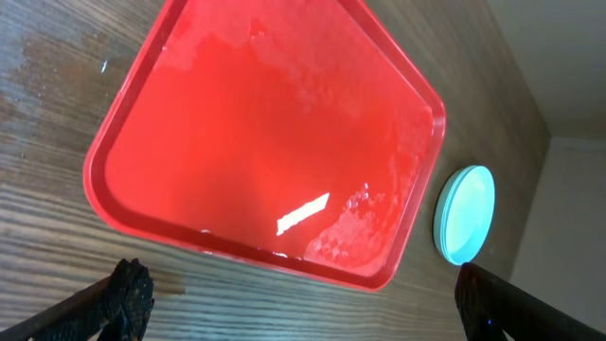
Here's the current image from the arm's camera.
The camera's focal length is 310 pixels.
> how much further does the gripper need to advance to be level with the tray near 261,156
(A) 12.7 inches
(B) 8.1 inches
B
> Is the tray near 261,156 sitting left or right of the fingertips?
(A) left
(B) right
A
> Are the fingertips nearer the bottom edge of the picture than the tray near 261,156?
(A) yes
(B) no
A
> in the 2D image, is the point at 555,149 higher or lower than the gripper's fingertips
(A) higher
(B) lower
A
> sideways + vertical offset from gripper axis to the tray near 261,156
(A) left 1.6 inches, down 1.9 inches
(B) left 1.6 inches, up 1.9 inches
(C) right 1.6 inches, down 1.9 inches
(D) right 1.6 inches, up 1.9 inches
A
